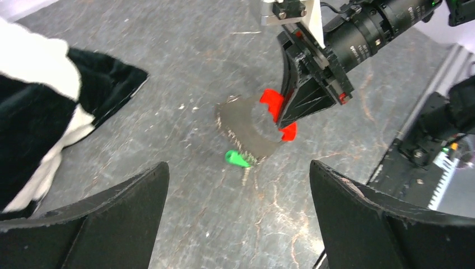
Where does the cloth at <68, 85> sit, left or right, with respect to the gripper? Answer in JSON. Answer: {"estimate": "left"}
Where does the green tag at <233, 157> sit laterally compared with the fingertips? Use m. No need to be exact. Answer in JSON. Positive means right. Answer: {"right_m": -0.01}
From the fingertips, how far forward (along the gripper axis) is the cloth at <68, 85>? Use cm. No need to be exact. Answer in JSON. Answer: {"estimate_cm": 18}
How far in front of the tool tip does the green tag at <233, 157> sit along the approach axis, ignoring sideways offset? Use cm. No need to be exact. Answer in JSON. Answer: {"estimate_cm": 16}
